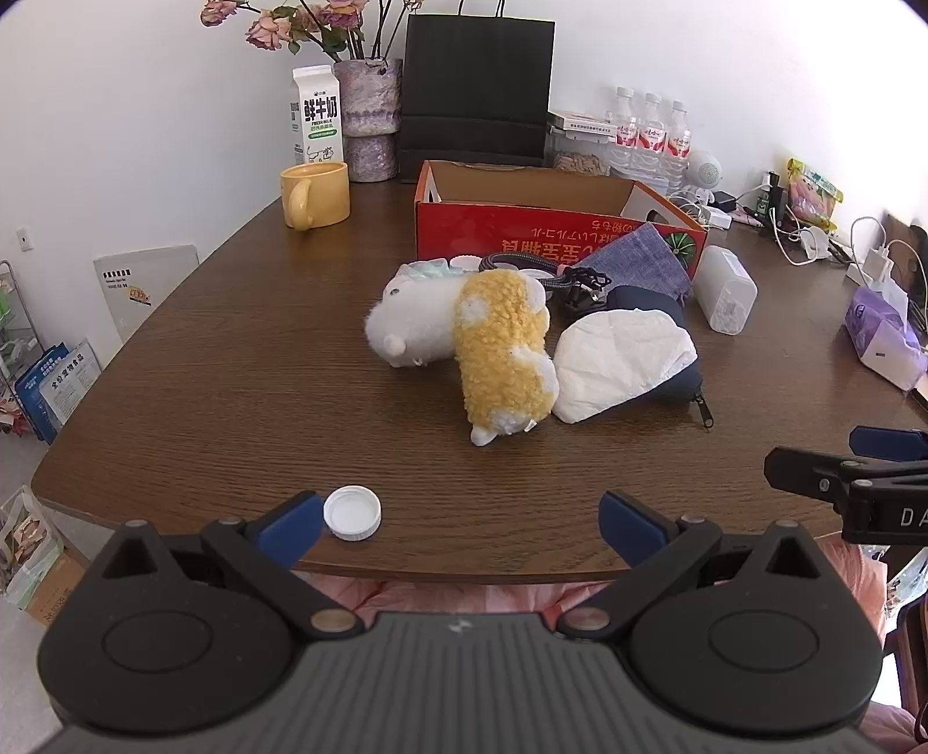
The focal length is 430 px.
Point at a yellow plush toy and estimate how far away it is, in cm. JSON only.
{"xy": [500, 312], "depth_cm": 24.9}
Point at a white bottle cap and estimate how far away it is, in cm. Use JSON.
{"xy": [352, 508], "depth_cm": 21.5}
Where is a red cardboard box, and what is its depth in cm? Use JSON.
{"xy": [481, 210], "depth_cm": 40.3}
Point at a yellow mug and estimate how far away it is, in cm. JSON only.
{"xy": [314, 189], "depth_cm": 49.8}
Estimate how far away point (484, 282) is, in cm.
25.7
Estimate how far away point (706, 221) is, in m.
0.681
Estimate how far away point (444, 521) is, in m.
0.221
